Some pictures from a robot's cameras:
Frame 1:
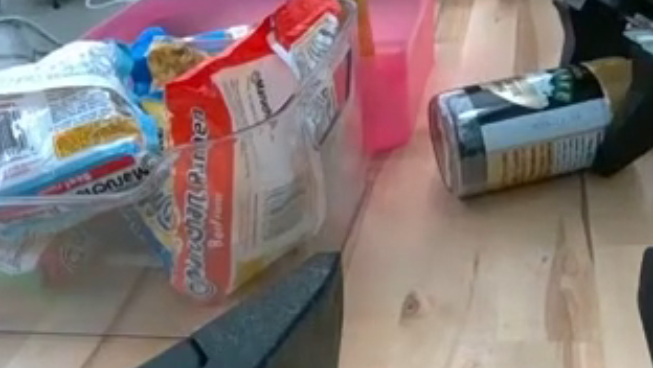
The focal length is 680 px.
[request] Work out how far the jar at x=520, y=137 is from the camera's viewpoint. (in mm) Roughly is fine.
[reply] Looks like 356 mm.
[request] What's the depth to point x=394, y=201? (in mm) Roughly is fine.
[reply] 387 mm, roughly.
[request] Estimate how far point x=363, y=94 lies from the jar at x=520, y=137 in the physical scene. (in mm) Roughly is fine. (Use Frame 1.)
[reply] Roughly 103 mm in a straight line.
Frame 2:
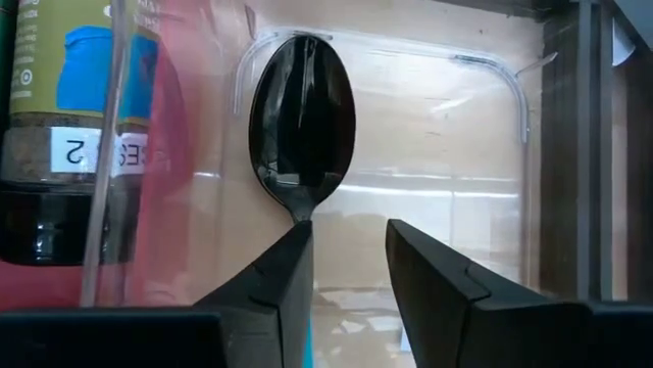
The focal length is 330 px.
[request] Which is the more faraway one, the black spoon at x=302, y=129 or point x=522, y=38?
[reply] Point x=522, y=38 is the more distant one.
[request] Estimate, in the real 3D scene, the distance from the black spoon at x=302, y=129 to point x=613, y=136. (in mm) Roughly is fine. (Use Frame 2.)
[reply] About 173 mm, straight-line.
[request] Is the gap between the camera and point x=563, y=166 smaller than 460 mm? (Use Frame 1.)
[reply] Yes.
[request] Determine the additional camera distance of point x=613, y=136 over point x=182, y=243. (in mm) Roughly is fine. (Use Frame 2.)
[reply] Around 43 mm, I think.
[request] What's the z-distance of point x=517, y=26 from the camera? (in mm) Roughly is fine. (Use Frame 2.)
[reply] Its depth is about 174 mm.
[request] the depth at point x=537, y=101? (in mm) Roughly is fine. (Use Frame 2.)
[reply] Its depth is about 174 mm.
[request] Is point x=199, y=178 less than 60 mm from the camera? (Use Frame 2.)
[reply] No.
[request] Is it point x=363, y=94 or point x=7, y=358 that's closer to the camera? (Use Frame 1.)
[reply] Closer: point x=7, y=358
